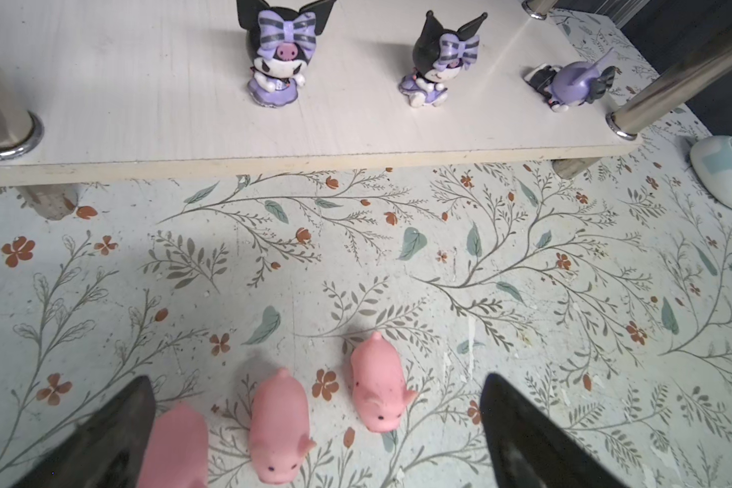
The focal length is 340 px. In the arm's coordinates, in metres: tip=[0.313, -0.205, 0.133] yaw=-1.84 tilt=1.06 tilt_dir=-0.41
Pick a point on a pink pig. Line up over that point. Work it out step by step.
Pink pig: pixel (281, 442)
Spot straight below the gripper: (268, 415)
Offset right in the image ≈ 0.007 m
Offset up in the image ≈ -0.011 m
Image right, in the arm's axes = (cos(yaw), sin(yaw)) = (cos(-1.84), sin(-1.84)) = (-0.266, -0.964)
Image up, in the arm's axes = (-sin(yaw), cos(yaw)) = (0.964, -0.266)
Move = offset right * image right + offset up * image up = 0.007 * (-0.266, -0.964) + (-0.011) * (0.964, -0.266) = (-0.012, -0.004) m
New position = tip + move = (0.313, -0.205) + (-0.012, -0.004) = (0.301, -0.209) m
Length of the move = sqrt((-0.012)^2 + (-0.004)^2) = 0.013 m
Lined up to begin with (within 0.02 m)? 0.013 < 0.02, so yes
